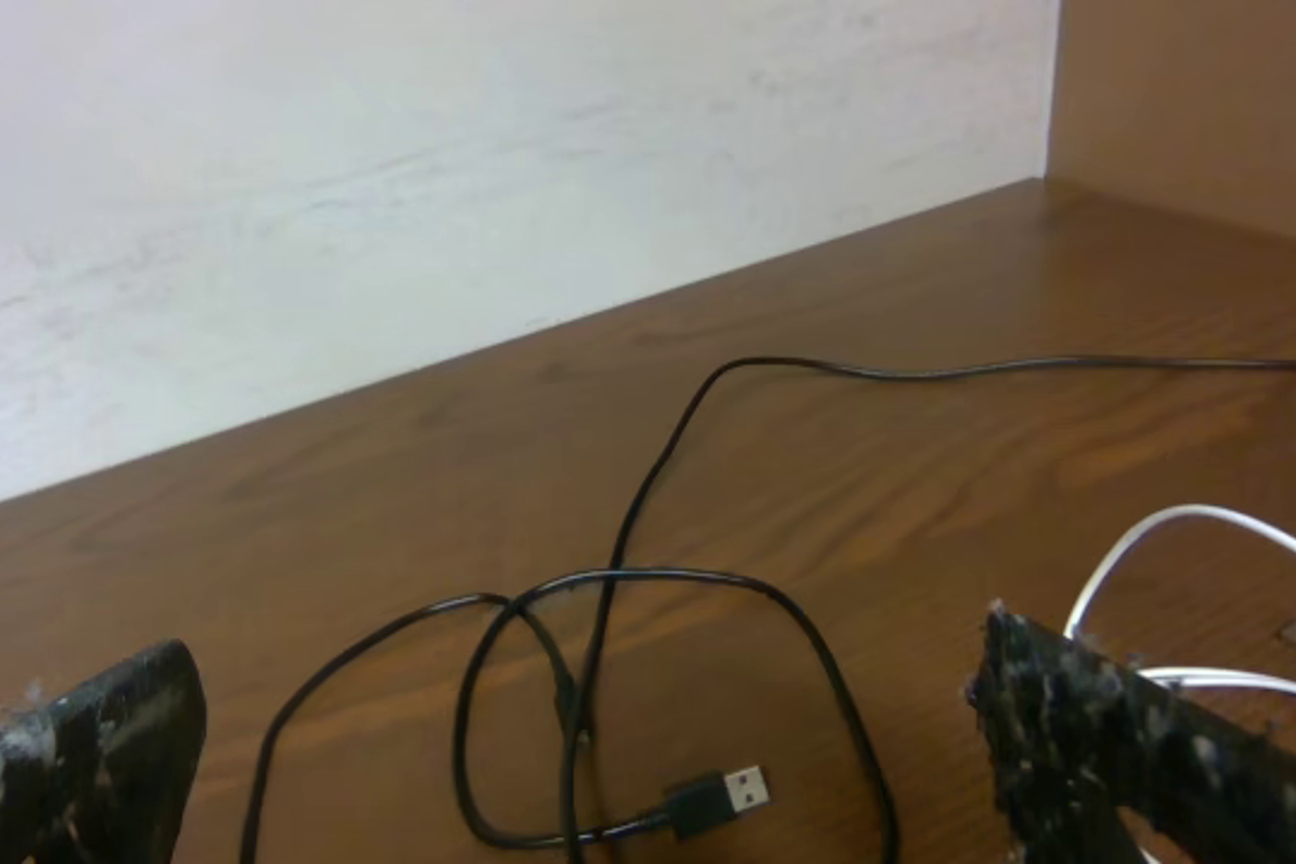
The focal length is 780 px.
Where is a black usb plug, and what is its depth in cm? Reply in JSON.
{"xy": [704, 802], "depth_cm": 25.6}
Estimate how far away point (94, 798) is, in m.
0.078
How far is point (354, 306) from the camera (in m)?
0.576
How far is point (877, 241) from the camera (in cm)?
63.6
